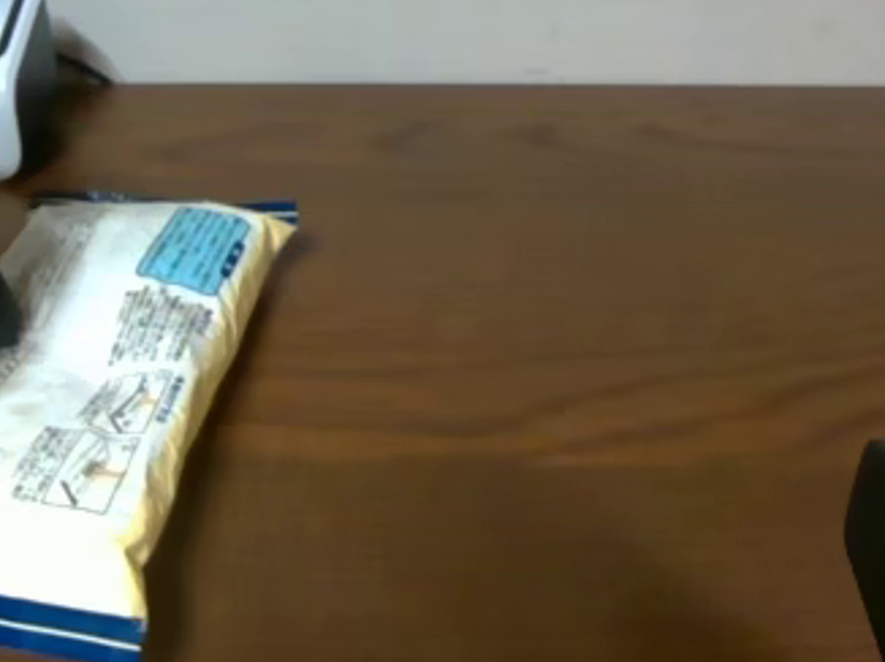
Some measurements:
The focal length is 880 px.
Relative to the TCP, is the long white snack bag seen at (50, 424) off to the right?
Nope.

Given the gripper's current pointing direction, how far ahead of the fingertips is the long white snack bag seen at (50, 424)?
Around 15.2cm.

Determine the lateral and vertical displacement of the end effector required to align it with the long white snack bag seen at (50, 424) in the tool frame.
10.6cm to the left, 10.4cm down.

